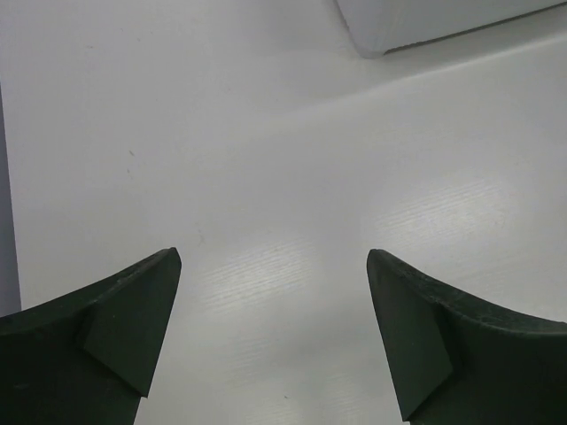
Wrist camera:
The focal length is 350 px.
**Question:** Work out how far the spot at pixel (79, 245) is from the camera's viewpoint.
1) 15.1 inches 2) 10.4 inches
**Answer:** 1

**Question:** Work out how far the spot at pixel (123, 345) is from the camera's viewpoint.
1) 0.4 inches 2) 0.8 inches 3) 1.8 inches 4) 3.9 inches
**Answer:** 4

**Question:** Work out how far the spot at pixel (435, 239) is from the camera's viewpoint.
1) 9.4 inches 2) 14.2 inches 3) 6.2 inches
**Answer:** 2

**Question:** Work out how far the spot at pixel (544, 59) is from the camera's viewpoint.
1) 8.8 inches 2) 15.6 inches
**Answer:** 2

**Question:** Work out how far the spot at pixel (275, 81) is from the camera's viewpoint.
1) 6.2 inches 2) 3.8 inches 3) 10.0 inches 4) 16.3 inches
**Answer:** 4

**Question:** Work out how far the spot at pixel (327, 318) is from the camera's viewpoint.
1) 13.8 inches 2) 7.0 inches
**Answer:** 1

